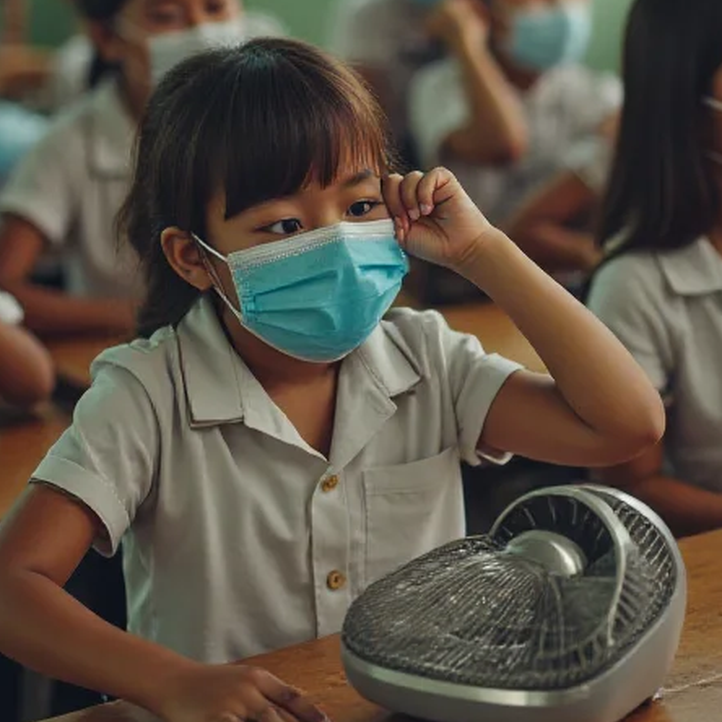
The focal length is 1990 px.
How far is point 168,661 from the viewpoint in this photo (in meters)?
1.55

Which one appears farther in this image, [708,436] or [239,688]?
[708,436]

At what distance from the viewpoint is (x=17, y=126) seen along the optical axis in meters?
5.78

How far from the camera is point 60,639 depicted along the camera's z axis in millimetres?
1571

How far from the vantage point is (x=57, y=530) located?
1.67 metres

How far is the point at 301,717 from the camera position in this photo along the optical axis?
149 cm

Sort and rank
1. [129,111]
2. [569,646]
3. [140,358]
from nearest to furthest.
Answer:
[569,646], [140,358], [129,111]

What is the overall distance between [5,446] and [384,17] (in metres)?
2.34

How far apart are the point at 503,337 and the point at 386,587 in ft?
3.83

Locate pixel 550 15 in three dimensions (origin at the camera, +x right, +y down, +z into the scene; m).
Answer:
(0.36, -0.66, 3.74)

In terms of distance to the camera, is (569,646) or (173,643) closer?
(569,646)

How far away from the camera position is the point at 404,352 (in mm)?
1870

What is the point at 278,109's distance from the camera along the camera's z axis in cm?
172

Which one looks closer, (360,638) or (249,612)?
(360,638)

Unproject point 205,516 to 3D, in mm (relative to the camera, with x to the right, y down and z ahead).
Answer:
(-140, 140, 1817)

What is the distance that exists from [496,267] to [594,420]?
0.52 feet

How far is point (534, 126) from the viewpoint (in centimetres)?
383

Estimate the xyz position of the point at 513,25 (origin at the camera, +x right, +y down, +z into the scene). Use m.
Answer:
(0.29, -0.64, 3.76)

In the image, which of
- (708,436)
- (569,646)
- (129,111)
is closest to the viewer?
(569,646)

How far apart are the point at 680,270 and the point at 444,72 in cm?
169

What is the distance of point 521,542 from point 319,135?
16.7 inches

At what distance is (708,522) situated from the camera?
216 centimetres

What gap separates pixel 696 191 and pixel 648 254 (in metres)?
0.09
